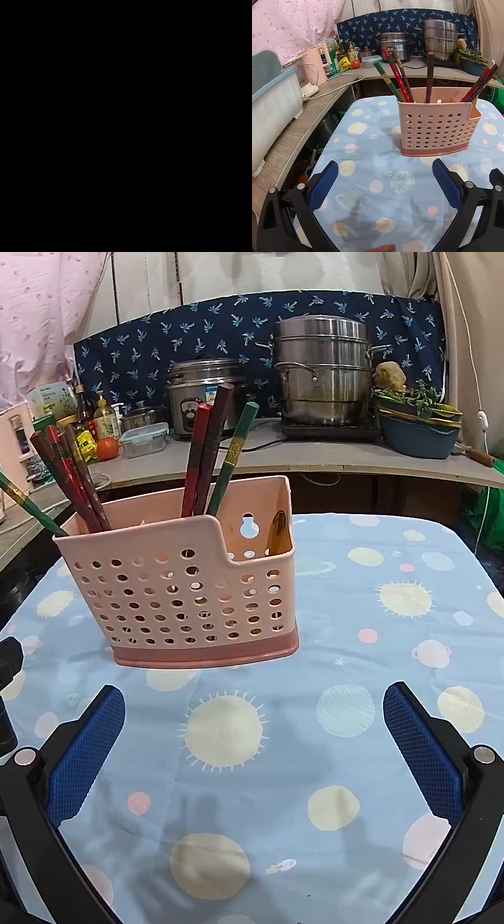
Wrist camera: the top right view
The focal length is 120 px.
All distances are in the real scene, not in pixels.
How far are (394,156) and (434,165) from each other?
179 millimetres

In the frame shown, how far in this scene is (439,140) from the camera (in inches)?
8.94

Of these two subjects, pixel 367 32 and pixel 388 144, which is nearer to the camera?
pixel 388 144

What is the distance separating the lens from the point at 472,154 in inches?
8.88

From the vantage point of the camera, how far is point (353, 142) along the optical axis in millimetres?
337

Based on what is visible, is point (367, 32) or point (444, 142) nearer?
point (444, 142)

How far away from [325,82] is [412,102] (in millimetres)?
598

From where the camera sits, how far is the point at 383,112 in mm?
425

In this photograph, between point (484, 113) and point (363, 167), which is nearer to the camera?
point (363, 167)

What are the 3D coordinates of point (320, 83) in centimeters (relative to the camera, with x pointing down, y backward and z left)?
(-25.3, -62.3, 34.4)

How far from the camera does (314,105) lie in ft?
1.381

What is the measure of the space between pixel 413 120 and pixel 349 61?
920 millimetres

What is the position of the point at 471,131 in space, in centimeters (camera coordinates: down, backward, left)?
(1.2, -21.0, -21.2)

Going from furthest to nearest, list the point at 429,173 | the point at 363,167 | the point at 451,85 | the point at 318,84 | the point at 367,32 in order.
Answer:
the point at 367,32 → the point at 451,85 → the point at 318,84 → the point at 363,167 → the point at 429,173

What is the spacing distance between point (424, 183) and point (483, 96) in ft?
3.011

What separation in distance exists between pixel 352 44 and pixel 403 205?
1366mm

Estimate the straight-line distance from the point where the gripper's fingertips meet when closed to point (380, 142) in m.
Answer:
0.190

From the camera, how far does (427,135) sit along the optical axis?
221 millimetres

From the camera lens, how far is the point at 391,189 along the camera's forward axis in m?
0.220

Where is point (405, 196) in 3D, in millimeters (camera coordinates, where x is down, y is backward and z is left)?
(140, -202, -52)

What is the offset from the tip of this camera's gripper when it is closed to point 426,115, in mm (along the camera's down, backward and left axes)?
(-53, -59, -75)

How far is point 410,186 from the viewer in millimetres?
215

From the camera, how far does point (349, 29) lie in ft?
2.948

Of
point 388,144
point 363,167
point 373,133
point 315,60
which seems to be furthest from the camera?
point 315,60

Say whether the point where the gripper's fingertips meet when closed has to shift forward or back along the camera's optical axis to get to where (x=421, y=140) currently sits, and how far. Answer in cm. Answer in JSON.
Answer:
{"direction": "forward", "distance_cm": 10.3}

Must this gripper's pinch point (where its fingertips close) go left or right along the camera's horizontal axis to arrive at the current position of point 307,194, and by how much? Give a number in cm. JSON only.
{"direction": "left", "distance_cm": 5.5}

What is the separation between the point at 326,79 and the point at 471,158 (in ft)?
2.619
